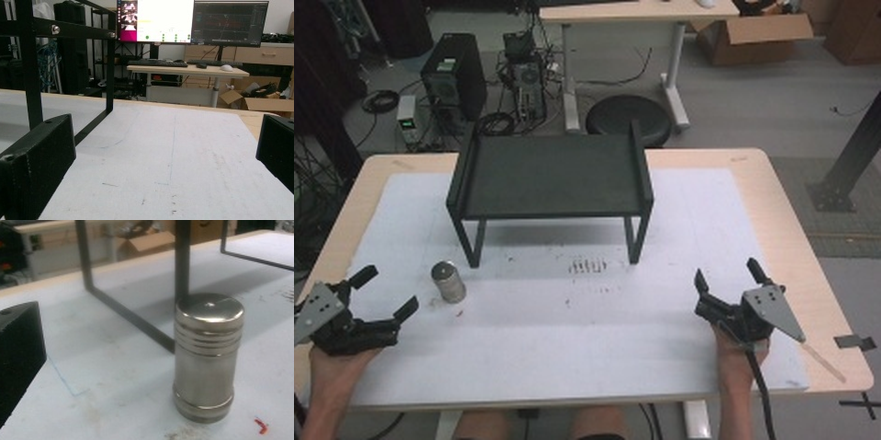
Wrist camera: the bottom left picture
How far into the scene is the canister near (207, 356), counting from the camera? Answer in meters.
0.151 meters or so.
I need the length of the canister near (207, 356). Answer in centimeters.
8.5 centimeters.
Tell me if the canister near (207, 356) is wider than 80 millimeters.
no
